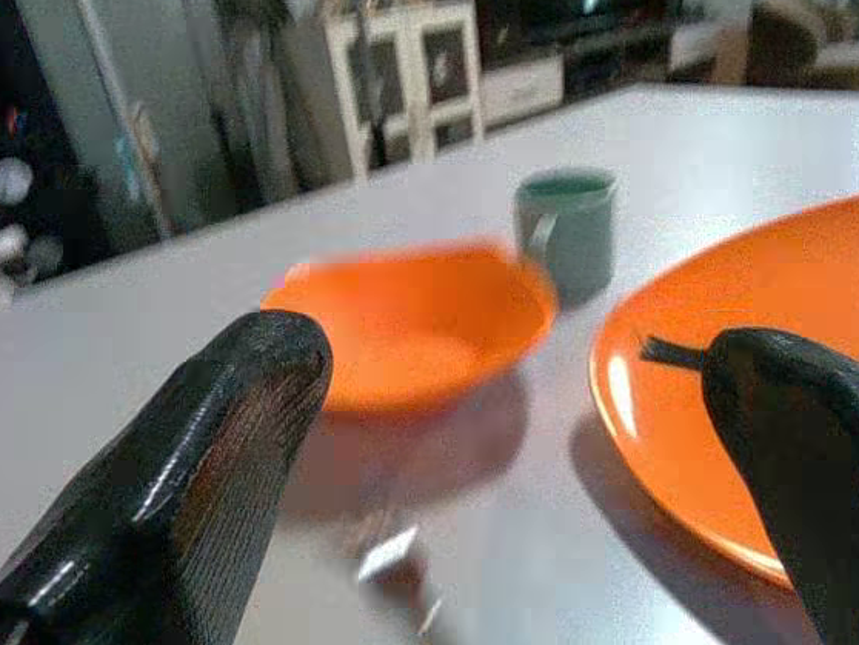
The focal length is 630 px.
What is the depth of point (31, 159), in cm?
89.7
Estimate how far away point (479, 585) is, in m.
0.26
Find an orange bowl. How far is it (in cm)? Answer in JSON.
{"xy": [424, 322], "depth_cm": 44.2}
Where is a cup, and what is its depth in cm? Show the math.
Position in the image: (565, 203)
Opposite edges: (518, 237), (611, 237)
Apparent size = 611 - 518 = 93 px
Real size ~ 7.2 cm
Distance from the camera = focal length * real size / apparent size = 630 * 7.2 / 93 = 48.8 cm
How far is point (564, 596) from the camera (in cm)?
24.9
